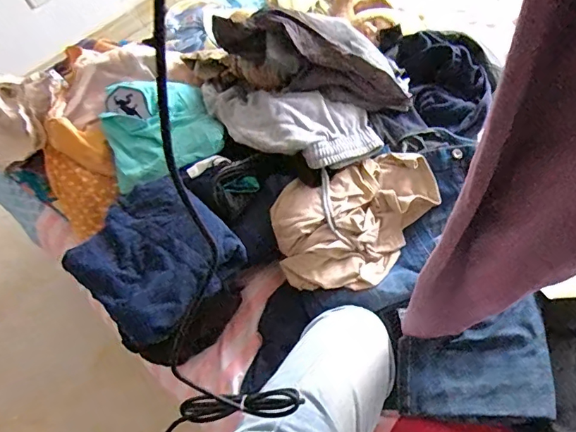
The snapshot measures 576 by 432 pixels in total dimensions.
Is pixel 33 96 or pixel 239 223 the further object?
pixel 33 96

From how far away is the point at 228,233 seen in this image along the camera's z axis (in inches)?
30.73

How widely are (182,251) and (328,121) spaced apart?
0.340m

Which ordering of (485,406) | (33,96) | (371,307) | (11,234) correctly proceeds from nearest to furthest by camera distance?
(485,406), (371,307), (33,96), (11,234)

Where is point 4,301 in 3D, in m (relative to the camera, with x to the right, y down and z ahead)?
(-0.871, 0.271, 1.592)

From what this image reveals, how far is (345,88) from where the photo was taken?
88.4 cm

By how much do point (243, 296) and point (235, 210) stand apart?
0.519 feet

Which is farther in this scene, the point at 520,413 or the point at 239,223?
the point at 239,223

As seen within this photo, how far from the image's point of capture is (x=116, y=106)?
3.073 ft

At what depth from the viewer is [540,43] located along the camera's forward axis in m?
0.212

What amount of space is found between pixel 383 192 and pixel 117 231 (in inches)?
17.77

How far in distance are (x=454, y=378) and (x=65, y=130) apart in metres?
0.797

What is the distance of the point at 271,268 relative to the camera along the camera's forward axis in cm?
88.9

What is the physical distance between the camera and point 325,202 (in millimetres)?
809

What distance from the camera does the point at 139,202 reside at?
83.5 cm

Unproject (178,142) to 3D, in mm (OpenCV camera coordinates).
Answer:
(-198, -137, 906)

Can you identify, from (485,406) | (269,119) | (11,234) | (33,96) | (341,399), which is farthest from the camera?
(11,234)

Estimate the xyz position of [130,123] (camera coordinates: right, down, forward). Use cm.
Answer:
(-28.6, -17.0, 91.3)

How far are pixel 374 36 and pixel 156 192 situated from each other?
635mm

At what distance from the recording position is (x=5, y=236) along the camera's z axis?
1.687m

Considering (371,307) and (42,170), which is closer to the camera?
(371,307)

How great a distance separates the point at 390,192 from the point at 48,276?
1183mm

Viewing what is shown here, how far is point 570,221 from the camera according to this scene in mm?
307
